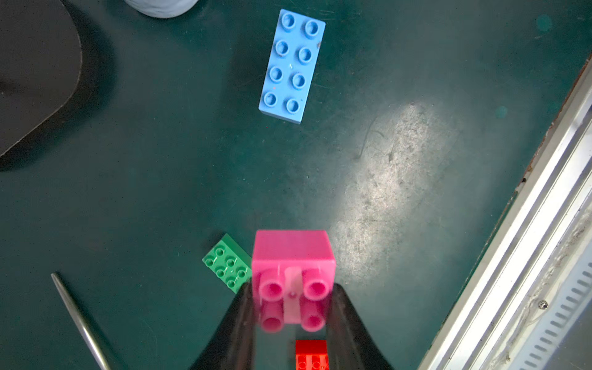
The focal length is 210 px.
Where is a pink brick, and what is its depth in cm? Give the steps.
Position in the image: (293, 265)
Edge pixels: (252, 281), (333, 281)
Span in the image = 333 - 252 = 81 px
Actual span ~ 3.1 cm
Depth = focal length * actual span / span in the image = 210 * 3.1 / 81 = 8.0 cm
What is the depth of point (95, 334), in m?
0.26
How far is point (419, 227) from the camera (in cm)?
23.6
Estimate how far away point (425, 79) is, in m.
0.21
